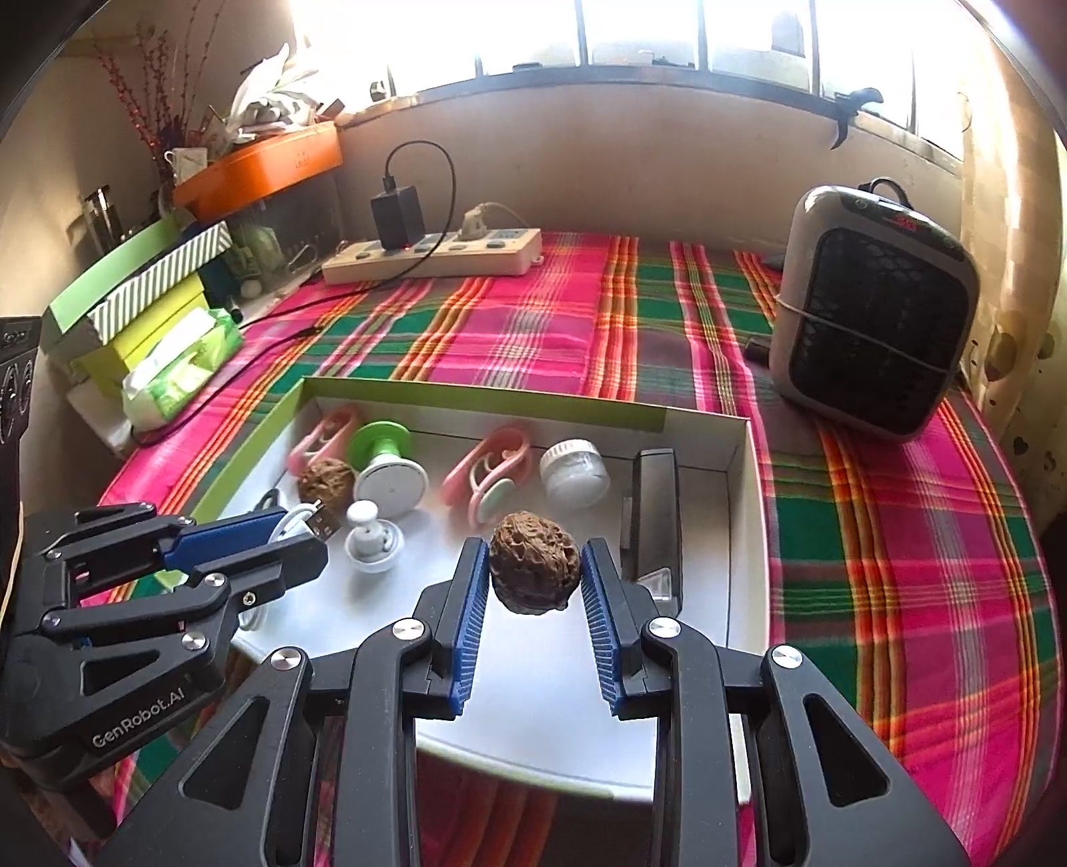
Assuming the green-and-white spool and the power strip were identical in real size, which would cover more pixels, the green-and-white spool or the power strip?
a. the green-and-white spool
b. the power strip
a. the green-and-white spool
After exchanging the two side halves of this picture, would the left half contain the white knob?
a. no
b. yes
a. no
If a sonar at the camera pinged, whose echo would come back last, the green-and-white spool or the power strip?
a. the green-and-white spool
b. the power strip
b. the power strip
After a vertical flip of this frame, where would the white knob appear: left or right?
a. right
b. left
b. left
